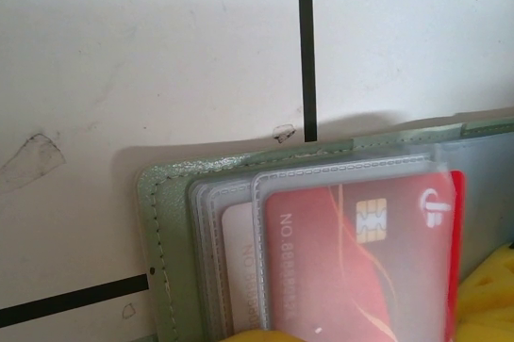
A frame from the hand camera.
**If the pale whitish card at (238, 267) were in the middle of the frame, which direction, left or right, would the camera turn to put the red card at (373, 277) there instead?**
Right.

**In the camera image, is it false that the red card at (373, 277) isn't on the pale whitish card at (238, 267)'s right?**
Yes.

